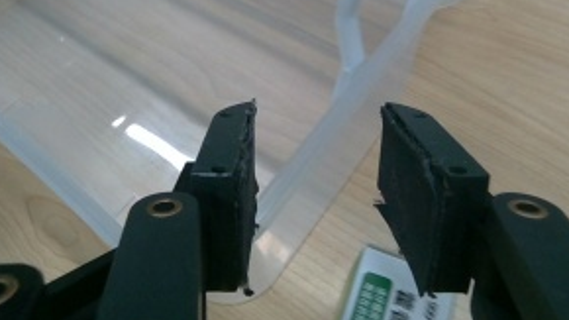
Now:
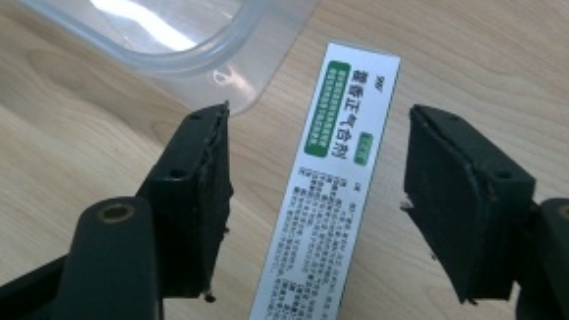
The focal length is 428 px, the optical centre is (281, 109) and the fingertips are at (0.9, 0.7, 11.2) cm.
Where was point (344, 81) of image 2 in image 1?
[383, 303]
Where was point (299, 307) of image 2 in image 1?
out of view
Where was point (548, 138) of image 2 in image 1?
out of view
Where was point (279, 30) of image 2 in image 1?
[307, 206]
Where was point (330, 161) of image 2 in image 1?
out of view
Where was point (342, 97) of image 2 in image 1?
out of view
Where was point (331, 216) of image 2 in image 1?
out of view
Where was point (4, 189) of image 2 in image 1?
out of view
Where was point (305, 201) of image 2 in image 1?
out of view
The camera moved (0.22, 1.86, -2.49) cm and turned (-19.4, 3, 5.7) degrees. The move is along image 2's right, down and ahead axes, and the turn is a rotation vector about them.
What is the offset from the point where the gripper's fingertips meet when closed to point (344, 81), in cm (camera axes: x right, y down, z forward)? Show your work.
Same point in image 1: (383, 303)
Lens distortion: small
With the camera's turn undone = (383, 303) rotated by (19.4, -3, -5.7) degrees = (362, 137)
Disparity in y = 137 - 81 = 56 px
Pixels from centre = 137 - 109 = 28 px
Depth = (focal length × move down - pixels from centre × move ahead) / disparity = (428 × 1.86 - 28 × (-2.49)) / 56 = (796.08 - (-69.72)) / 56 = 865.8 / 56 = 15.5 cm
Right of the camera = (x - centre x) × depth / focal length = (344 - 281) × 15.5 / 428 = 2.3 cm
Down from the camera = (y - centre y) × depth / focal length = (81 - 109) × 15.5 / 428 = -1.0 cm
From the fingertips = (right, down, depth) - fingertips = (2.3, -1.0, 15.5) - (0.9, 0.7, 11.2) = (1.4, -1.7, 4.3) cm
Is that point where the fingertips would close? no
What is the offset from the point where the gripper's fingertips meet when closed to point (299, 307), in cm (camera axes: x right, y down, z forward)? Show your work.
Same point in image 1: out of view, so can't triangulate
Estimated depth ≈ 13.6 cm
Right of the camera = (x - centre x) × depth / focal length = (299 - 281) × 13.6 / 428 = 0.6 cm
Down from the camera = (y - centre y) × depth / focal length = (307 - 109) × 13.6 / 428 = 6.3 cm
From the fingertips = (right, down, depth) - fingertips = (0.6, 6.3, 13.6) - (0.9, 0.7, 11.2) = (-0.3, 5.6, 2.4) cm
Is that point where the fingertips would close? no
